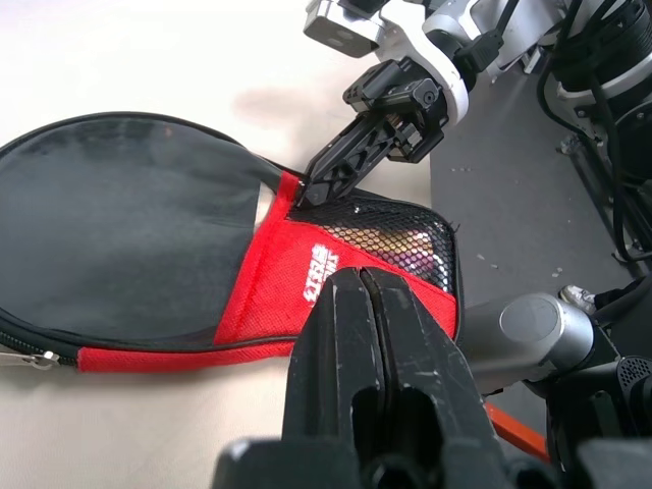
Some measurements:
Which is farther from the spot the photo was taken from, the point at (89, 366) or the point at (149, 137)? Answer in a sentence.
Between the point at (89, 366) and the point at (149, 137), the one lying at greater depth is the point at (149, 137).
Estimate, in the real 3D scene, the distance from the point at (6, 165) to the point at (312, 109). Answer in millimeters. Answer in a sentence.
distance from the point at (6, 165) to the point at (312, 109) is roughly 220mm
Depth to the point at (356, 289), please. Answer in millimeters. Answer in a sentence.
The estimated depth of the point at (356, 289) from the camera is 79mm.
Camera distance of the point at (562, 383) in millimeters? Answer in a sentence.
The point at (562, 383) appears at a camera distance of 344mm.
